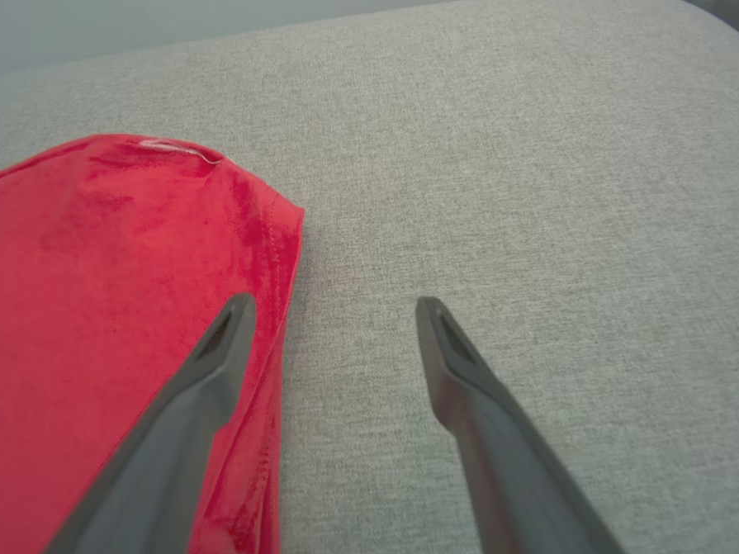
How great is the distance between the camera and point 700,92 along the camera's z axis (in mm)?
243

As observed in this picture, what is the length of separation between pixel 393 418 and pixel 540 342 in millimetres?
62

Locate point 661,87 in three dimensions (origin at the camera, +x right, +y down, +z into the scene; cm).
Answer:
(16.6, -10.9, 24.4)

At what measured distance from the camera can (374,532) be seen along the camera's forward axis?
0.13m

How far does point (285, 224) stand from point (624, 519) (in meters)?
0.15

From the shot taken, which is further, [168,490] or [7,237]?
[7,237]

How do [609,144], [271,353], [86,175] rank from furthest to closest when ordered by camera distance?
[609,144]
[86,175]
[271,353]

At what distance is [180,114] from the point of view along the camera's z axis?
0.23m

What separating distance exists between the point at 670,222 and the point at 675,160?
0.04 metres

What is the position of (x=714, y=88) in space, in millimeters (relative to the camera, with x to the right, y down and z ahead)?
(198, -108, 246)

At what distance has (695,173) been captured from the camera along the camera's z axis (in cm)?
20.5

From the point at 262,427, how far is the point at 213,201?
0.10 metres

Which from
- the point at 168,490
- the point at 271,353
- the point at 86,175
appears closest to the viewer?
the point at 168,490

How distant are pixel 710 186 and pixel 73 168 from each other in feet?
1.00

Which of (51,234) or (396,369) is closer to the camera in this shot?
(396,369)

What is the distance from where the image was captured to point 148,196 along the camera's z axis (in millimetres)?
178

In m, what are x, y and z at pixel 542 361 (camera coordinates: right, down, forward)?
(0.062, 0.030, 0.154)

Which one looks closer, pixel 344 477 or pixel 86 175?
pixel 344 477

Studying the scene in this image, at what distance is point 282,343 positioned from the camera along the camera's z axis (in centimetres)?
15.0

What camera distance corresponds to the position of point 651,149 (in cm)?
21.3

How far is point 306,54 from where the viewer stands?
275mm

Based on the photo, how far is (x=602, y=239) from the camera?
0.18 metres

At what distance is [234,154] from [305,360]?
0.12 meters
